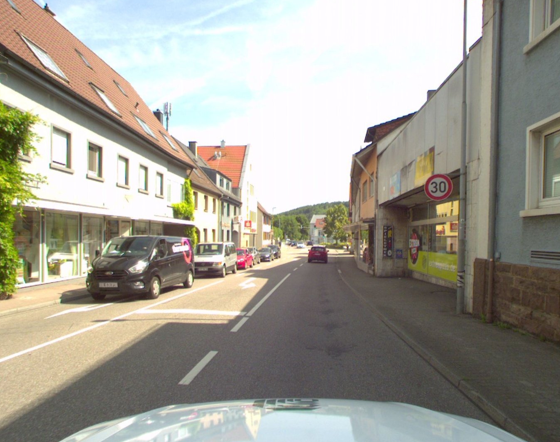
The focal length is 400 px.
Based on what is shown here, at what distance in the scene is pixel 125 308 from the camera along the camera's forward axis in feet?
33.9

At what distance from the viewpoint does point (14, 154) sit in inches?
446

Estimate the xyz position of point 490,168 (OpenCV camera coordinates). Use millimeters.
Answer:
(4203, -1005, 8092)

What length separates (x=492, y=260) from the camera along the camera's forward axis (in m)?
8.03

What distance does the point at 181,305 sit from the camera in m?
10.3

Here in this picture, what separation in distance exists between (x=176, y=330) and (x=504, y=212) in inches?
259

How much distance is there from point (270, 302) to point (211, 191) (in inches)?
883

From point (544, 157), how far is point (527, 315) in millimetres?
2678

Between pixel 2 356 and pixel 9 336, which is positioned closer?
pixel 2 356

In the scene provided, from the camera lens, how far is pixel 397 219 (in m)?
20.6

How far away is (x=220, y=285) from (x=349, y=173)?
14539 mm

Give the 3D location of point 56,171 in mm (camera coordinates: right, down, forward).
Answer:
(-7664, -1641, 13971)

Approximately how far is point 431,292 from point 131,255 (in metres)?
9.64

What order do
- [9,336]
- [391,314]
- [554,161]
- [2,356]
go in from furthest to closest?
[391,314] > [9,336] > [554,161] > [2,356]

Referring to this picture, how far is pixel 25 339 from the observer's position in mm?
6820

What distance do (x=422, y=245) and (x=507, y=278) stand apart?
10.6 meters

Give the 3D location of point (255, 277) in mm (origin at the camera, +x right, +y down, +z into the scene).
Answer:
(-1233, 2818, 19898)

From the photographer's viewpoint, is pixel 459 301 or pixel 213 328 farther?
pixel 459 301

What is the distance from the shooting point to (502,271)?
7.62 metres

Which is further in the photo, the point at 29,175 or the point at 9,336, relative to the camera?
the point at 29,175

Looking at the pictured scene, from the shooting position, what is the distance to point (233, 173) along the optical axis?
163 feet

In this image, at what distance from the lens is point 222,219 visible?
3622 centimetres

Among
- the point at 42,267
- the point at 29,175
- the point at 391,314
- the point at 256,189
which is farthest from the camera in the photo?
the point at 256,189
